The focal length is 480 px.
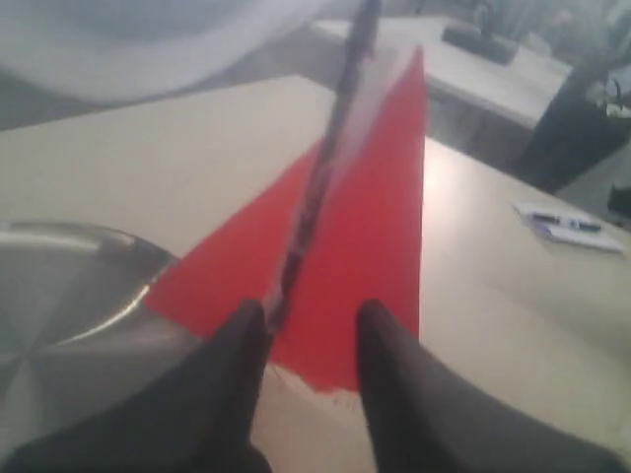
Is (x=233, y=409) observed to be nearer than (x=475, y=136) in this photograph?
Yes

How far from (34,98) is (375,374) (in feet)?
2.899

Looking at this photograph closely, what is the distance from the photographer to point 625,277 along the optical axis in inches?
27.00

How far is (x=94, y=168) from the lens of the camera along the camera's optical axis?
1.857 ft

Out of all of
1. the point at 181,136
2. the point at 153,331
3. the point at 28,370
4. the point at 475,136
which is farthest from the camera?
the point at 475,136

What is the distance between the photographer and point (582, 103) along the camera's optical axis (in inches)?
54.29

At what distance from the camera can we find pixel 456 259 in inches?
23.80

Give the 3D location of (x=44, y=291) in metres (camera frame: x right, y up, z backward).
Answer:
(-0.212, -0.060, -0.386)

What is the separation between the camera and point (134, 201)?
531 mm

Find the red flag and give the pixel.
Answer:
(366,227)

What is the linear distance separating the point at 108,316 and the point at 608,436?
0.431 m

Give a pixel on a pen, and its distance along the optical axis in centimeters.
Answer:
(567,225), 77.8 centimeters

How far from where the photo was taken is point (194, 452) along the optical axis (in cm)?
5.5

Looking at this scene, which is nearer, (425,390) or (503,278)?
(425,390)

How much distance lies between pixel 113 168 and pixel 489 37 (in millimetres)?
1584

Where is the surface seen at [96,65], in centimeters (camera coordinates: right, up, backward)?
(-38.9, 26.7, -87.6)

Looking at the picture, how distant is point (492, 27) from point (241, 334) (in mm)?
1954

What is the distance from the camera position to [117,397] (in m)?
0.326

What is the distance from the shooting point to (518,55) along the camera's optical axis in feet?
5.850
